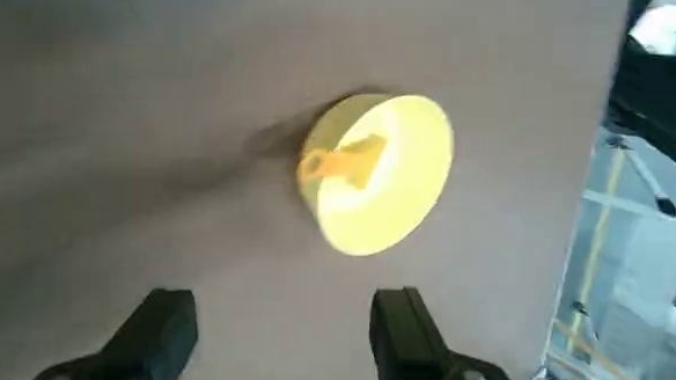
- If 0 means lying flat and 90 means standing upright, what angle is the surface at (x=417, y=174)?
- 69°.
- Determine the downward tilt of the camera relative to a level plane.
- 44°.
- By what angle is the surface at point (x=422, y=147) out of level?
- 71°.
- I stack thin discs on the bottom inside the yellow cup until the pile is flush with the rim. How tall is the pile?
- 1.3 inches.
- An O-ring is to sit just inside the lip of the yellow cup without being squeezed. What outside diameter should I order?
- 4.4 inches.
